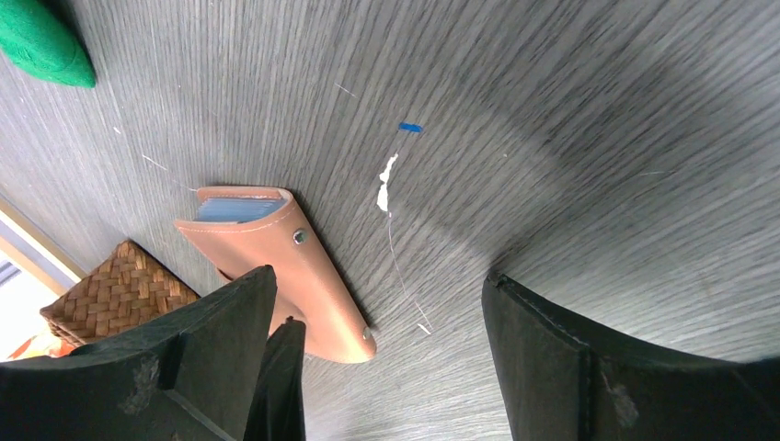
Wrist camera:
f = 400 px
Tool tip moves 40 mm along its heading. Still short of the green garment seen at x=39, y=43 afterwards? Answer in JSON.
Answer: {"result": true}
Give me the side offset to the basket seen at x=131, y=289, measured from the fingertips. [mm] No need to be exact. Answer in JSON. Count right as positive.
Answer: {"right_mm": -204}
At what distance from the camera does the basket appear, in mm? No need to be exact. Answer in JSON.
Answer: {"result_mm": 322}
Looking at this frame, should the TCP go left to align with the green garment? Answer in JSON.
Answer: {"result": true}
